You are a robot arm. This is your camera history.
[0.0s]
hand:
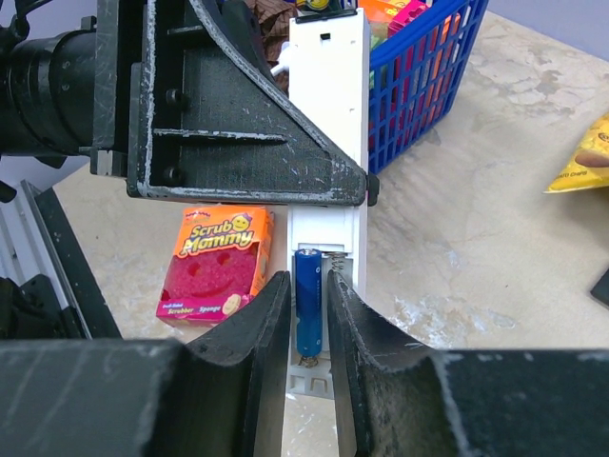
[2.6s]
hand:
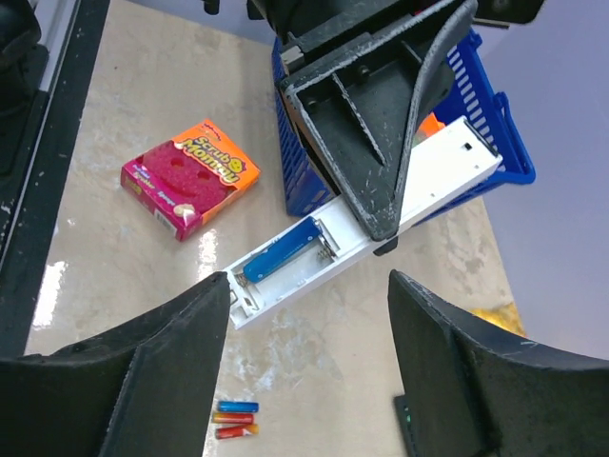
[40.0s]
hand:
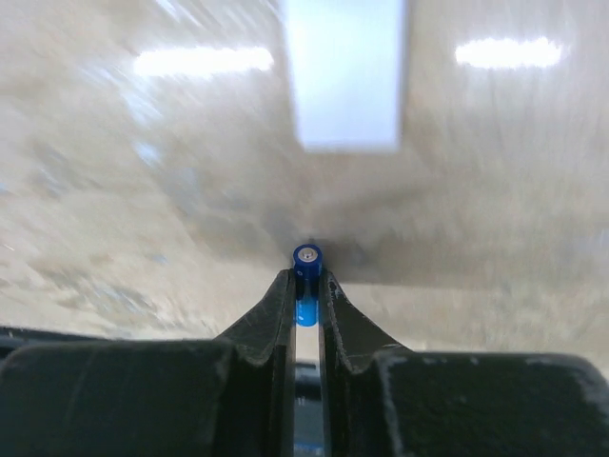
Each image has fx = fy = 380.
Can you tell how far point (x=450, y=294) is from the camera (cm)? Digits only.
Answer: 14.6
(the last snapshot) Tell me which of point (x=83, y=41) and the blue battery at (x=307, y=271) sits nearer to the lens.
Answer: point (x=83, y=41)
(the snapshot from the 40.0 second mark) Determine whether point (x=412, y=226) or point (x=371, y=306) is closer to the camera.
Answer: point (x=412, y=226)
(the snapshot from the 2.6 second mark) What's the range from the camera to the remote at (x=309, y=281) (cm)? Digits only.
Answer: 17.6
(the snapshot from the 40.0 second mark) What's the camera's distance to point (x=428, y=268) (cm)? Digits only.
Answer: 13.9
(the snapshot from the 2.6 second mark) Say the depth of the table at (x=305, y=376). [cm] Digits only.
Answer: 45.0
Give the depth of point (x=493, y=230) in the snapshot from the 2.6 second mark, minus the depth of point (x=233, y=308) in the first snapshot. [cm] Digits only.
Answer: 34.1
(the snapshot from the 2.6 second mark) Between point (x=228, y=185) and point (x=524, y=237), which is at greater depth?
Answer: point (x=524, y=237)
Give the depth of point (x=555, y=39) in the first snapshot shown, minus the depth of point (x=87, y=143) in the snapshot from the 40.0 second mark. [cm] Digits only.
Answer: 40.0
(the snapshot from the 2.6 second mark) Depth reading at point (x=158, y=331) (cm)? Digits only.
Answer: 8.5
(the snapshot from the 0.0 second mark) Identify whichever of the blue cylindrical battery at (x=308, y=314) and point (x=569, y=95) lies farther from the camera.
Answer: point (x=569, y=95)
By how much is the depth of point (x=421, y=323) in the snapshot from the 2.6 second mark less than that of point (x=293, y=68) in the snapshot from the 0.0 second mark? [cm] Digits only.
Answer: 4.0
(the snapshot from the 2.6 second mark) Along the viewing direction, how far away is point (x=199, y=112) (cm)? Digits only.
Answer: 55.2
